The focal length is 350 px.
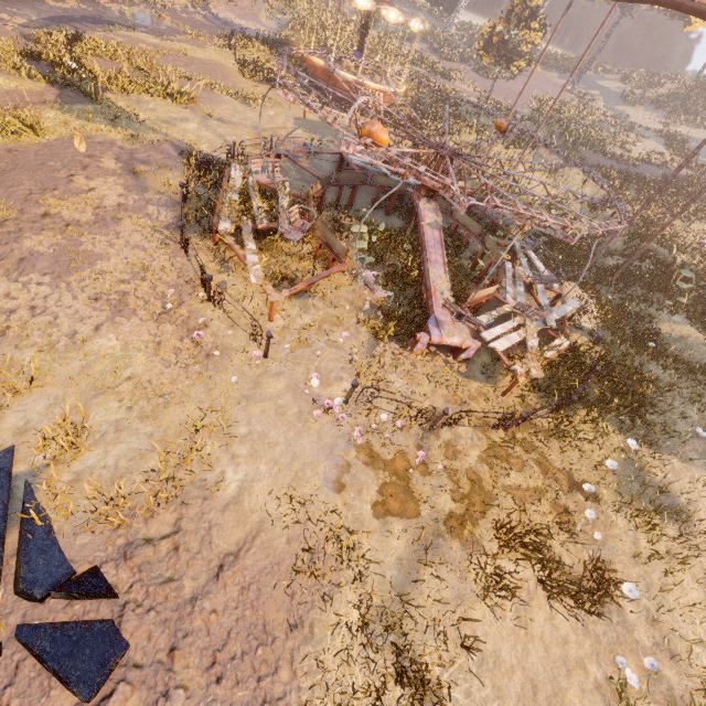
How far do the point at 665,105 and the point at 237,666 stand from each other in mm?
61271

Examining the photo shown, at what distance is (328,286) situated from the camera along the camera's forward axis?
9.55 metres

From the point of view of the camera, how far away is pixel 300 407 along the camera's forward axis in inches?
277

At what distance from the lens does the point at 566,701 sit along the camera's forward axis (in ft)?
17.2

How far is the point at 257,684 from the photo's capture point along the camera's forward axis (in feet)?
14.9

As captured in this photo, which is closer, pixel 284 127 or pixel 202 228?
pixel 202 228

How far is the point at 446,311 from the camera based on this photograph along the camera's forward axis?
31.1 ft

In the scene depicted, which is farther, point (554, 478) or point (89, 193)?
point (89, 193)

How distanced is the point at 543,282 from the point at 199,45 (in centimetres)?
2527

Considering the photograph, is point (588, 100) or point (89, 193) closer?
point (89, 193)

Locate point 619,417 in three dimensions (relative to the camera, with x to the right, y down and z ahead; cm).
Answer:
(696, 169, 923)

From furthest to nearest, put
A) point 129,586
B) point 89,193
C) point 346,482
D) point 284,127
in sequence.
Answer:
point 284,127 > point 89,193 > point 346,482 > point 129,586

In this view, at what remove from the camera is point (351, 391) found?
7105mm

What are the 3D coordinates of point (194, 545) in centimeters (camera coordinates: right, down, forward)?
(-228, 277, 508)

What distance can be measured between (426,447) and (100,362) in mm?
6416

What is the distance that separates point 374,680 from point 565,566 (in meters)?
4.23

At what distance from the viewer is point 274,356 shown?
25.2 feet

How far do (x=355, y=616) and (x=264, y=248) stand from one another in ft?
29.2

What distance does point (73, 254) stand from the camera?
7734 mm

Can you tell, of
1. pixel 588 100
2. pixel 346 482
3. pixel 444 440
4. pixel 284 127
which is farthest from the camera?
pixel 588 100

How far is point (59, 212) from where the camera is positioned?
27.9 ft

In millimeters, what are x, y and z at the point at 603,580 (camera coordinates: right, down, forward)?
(4632, 4205, 6516)

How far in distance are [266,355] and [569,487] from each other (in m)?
7.23
